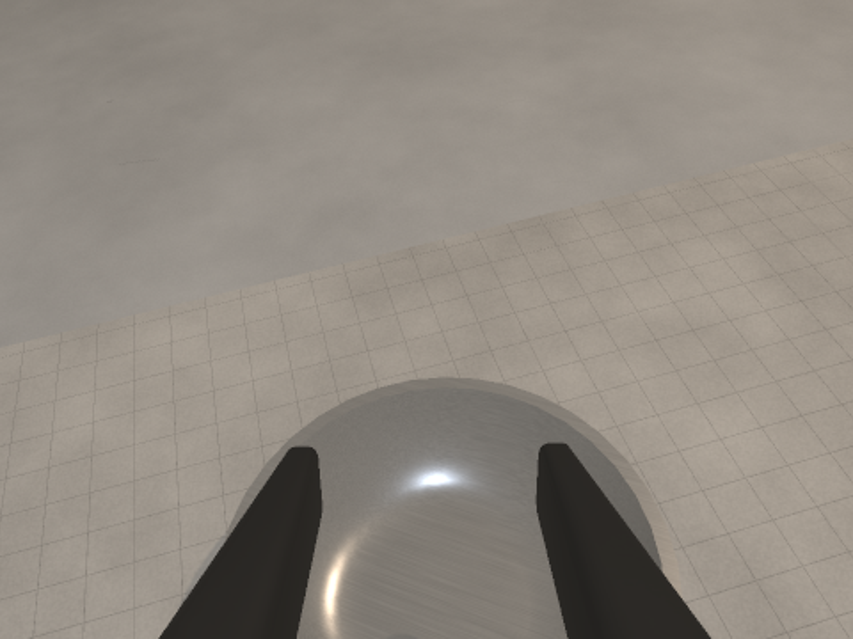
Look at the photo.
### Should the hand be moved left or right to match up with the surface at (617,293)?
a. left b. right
b

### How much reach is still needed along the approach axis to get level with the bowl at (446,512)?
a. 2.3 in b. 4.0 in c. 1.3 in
c

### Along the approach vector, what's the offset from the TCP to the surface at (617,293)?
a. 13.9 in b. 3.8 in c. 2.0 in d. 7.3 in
b

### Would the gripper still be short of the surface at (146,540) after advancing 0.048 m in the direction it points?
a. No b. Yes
a

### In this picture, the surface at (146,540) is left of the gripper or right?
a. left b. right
a

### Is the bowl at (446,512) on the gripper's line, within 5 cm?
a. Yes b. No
a

